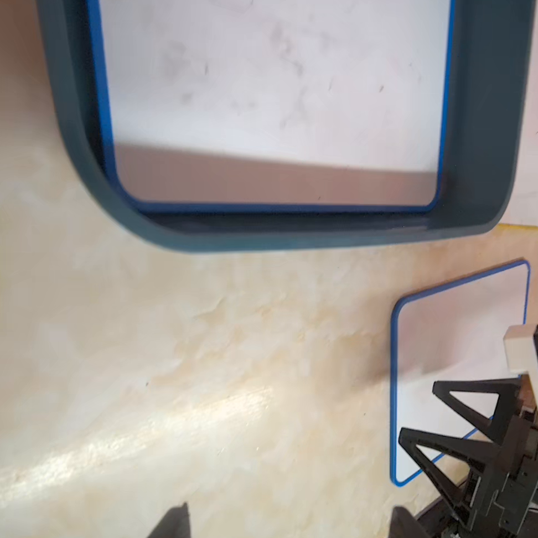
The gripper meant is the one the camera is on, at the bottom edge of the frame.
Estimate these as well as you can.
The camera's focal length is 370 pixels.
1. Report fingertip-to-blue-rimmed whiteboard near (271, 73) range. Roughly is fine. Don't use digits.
Nine inches.
